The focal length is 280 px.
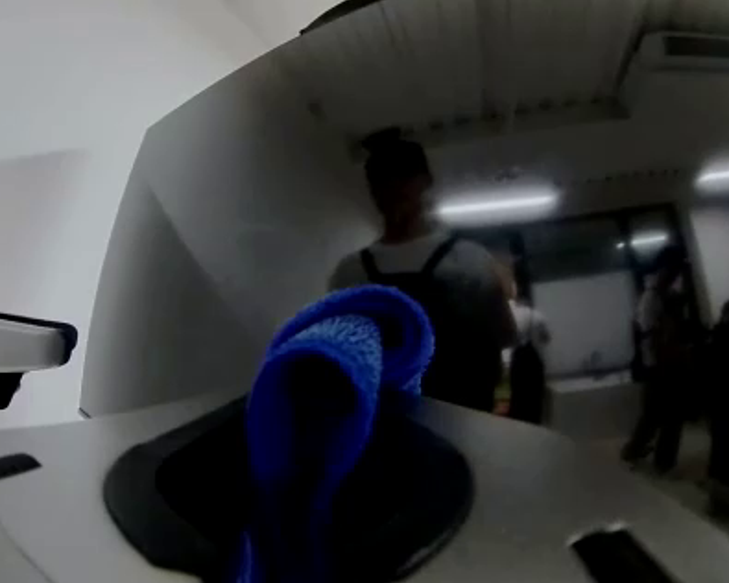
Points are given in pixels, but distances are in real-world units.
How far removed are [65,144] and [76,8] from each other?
47.1 cm

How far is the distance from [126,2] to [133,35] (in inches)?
5.87

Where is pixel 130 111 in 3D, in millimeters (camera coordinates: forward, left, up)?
(520, 681, 514)

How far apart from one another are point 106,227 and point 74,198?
0.115 meters

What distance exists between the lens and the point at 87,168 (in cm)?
44.0

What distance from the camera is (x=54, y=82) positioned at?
28.9cm

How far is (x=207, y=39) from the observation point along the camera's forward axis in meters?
0.749

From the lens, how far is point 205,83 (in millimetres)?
785

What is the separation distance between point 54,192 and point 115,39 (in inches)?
21.86

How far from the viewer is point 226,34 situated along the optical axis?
33.32 inches

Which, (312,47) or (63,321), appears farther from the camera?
(63,321)

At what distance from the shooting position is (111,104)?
458mm

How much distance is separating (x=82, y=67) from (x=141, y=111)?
9.02 inches

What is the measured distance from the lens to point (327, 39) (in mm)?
303

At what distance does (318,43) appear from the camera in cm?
30.8

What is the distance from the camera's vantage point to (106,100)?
1.445 feet

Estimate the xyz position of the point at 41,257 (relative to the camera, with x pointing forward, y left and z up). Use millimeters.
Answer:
(367, 712, 33)

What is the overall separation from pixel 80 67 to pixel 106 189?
0.377 metres

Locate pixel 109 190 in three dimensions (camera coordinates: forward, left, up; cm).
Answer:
(51.1, 67.1, 24.2)
